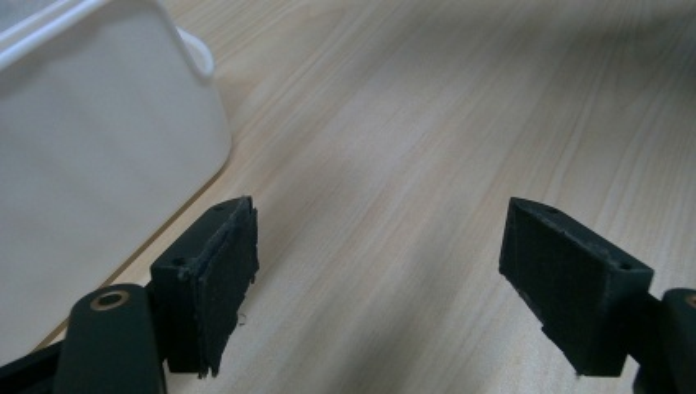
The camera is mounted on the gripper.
### What distance is the spot at (327, 227) from the camera at (centimetres)?
15.7 cm

### From the camera's point of view, how much farther is the spot at (250, 120) than the spot at (201, 233) (centimetres)?
11.0 cm

### Which is closer: the spot at (304, 370), the spot at (263, 256)?
the spot at (304, 370)

### What depth does the camera see the spot at (463, 271) at (centimetres)?
14.6 cm

### Q: distance between the spot at (250, 120) and the spot at (499, 202) (centimetres)?
12.9 cm

### What distance separates the spot at (201, 233) from the spot at (327, 227) (centimetres)?
8.5 cm

### What is the depth value of the spot at (499, 202) (centimetres)?
16.1 cm

### How far would I have to move to get from the spot at (463, 271) to the spot at (304, 370) in a straight line (centimetres)?
7.3 cm

